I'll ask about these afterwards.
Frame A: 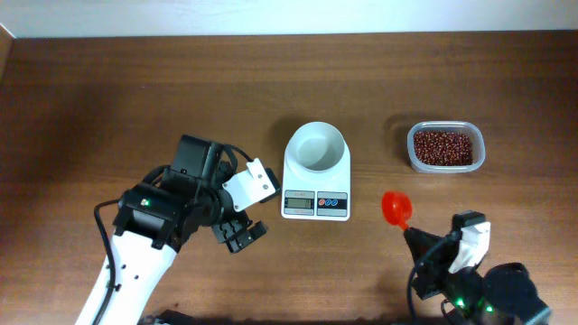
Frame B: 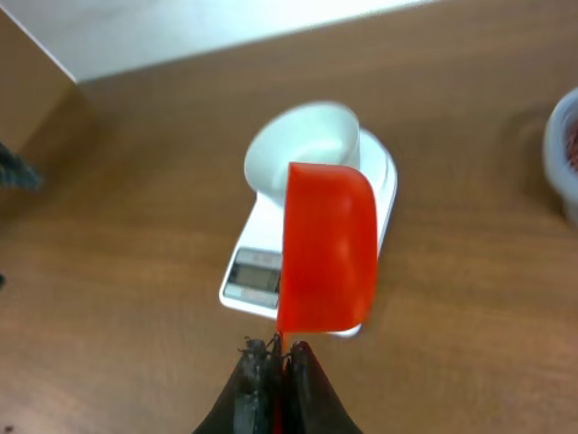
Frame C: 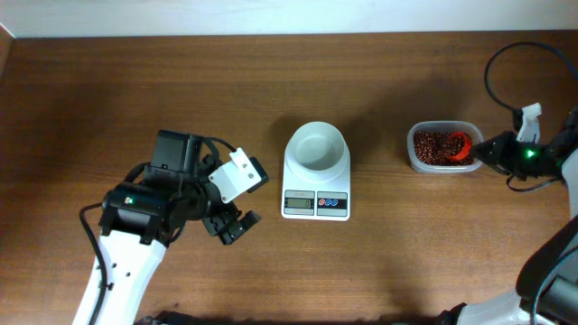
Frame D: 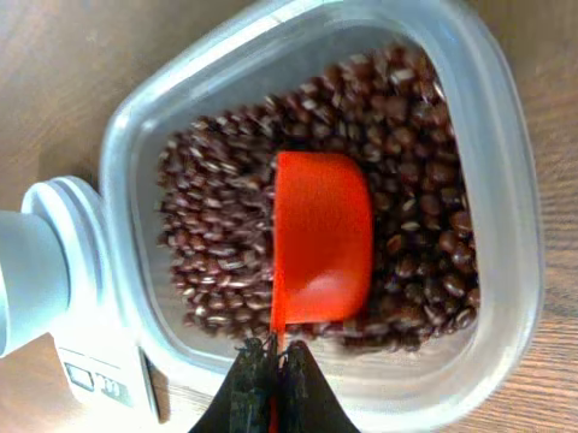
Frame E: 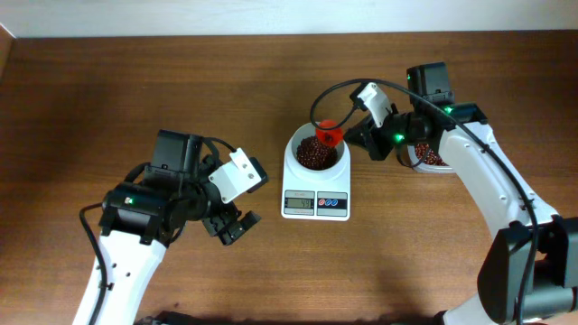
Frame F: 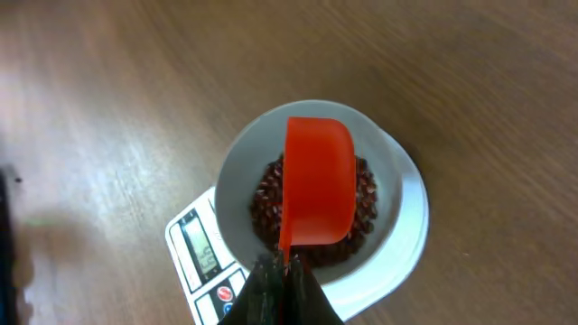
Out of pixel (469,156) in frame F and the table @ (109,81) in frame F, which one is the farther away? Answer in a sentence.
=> The farther one is the table @ (109,81) in frame F.
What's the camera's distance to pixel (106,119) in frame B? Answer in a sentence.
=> The depth is 77.2 cm.
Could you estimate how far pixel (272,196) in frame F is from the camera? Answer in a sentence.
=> I'd say 21.8 cm.
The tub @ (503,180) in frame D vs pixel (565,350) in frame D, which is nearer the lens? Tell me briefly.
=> Looks like the tub @ (503,180) in frame D.
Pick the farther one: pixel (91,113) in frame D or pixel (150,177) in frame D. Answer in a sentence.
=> Pixel (91,113) in frame D is the farther one.
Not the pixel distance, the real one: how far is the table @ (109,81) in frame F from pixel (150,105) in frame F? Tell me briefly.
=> About 10.4 cm.
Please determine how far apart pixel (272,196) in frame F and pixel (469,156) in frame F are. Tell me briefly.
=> Roughly 16.3 cm in a straight line.
